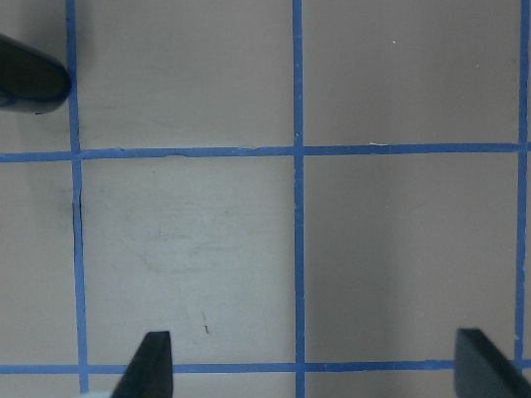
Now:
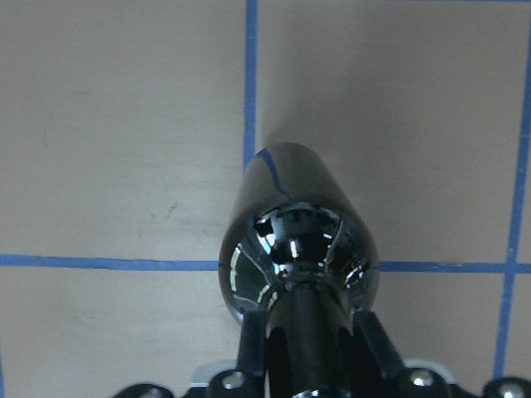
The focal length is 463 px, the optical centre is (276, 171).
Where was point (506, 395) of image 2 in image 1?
on the gripper
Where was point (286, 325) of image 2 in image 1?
moved
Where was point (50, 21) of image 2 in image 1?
out of view
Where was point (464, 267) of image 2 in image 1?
[259, 151]
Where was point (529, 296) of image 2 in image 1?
[318, 176]
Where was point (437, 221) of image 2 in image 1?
[232, 111]
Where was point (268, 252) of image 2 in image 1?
out of view
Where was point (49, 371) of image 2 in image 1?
out of view
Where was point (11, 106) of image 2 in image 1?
out of view
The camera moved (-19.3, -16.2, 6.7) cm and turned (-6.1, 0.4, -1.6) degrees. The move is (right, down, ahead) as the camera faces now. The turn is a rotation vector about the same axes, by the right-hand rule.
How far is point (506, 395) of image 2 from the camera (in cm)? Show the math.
Match in image 1: it moves with the camera, so can't triangulate
Depth by eye ≈ 10.4 cm
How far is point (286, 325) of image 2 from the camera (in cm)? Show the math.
Match in image 1: it moved, so can't triangulate
Depth by eye ≈ 15.0 cm
